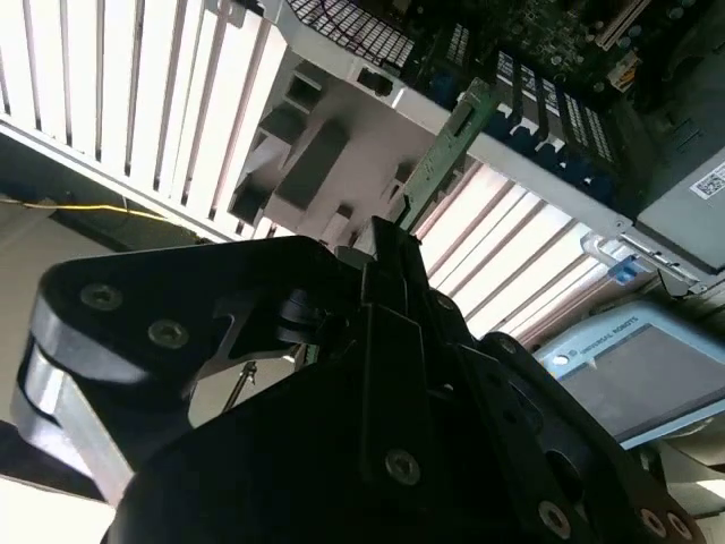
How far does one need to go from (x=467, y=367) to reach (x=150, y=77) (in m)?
0.50

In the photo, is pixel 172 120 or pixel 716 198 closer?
pixel 716 198

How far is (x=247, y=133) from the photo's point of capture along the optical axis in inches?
19.16

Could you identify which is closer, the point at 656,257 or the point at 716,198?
the point at 716,198

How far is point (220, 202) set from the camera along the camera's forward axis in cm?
56.7

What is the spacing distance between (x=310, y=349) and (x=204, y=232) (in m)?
0.54

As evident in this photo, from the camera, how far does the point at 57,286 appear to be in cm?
7.4

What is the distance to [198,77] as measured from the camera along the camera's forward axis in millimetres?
456

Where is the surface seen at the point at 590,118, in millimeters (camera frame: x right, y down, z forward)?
(175, -115, 340)

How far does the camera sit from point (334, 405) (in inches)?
3.09

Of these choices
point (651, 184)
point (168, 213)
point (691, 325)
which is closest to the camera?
point (651, 184)

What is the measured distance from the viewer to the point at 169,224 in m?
1.82

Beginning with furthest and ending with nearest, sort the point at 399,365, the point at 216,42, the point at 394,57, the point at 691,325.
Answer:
the point at 691,325, the point at 216,42, the point at 394,57, the point at 399,365

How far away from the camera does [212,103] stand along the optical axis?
473 mm

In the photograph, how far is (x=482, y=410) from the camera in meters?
0.08

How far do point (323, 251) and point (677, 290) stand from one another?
19.62 inches

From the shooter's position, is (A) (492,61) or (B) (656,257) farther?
(A) (492,61)

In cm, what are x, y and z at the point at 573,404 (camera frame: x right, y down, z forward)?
(5.2, 3.3, 10.9)

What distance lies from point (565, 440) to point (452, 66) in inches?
9.41

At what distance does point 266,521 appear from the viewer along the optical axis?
0.06 metres

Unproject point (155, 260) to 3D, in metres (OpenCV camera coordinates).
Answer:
(-0.041, -0.002, 0.090)

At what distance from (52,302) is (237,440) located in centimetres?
3.8

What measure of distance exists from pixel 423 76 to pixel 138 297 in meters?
0.23
